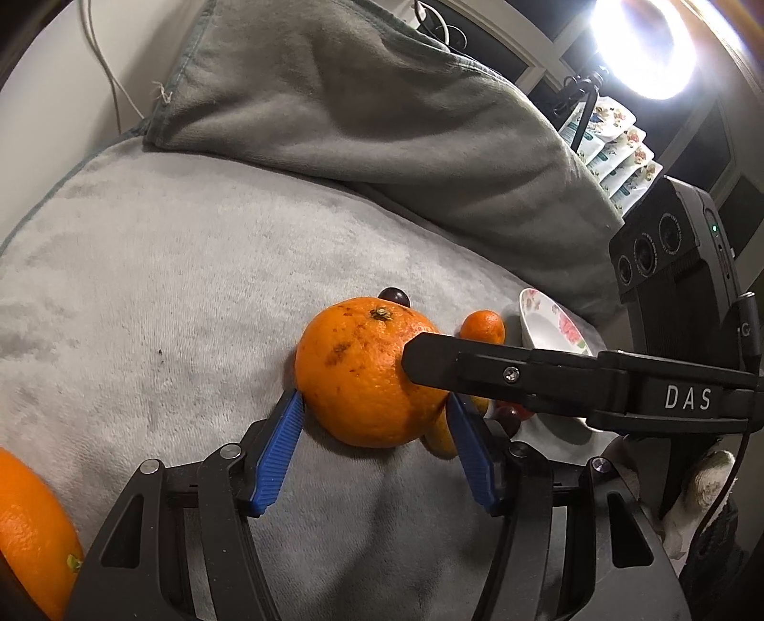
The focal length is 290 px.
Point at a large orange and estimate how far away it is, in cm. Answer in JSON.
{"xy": [367, 377], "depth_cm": 10.6}
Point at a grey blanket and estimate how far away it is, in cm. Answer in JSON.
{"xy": [167, 286], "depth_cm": 12.3}
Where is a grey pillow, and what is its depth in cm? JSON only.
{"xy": [382, 119], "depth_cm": 23.2}
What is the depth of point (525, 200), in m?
0.293
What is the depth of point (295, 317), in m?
0.157
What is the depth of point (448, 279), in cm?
27.3
